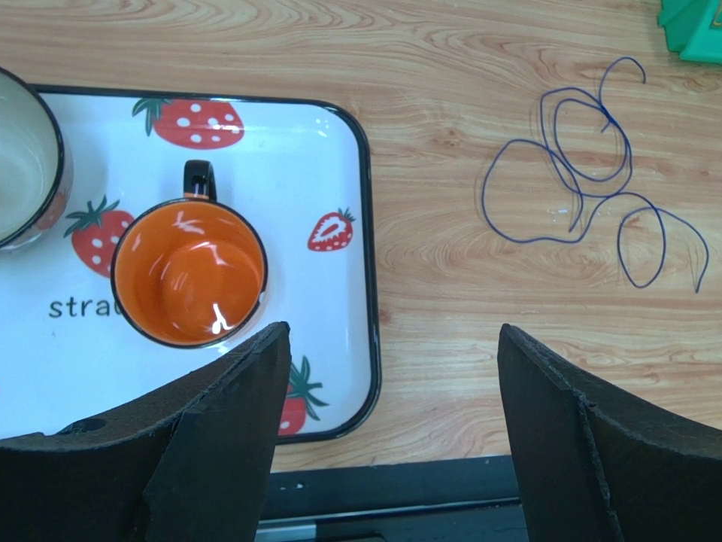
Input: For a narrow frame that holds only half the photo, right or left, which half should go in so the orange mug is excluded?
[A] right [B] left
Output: [A] right
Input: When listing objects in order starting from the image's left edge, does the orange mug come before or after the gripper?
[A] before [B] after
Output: [A] before
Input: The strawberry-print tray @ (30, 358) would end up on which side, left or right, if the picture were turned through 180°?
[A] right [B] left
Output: [A] right
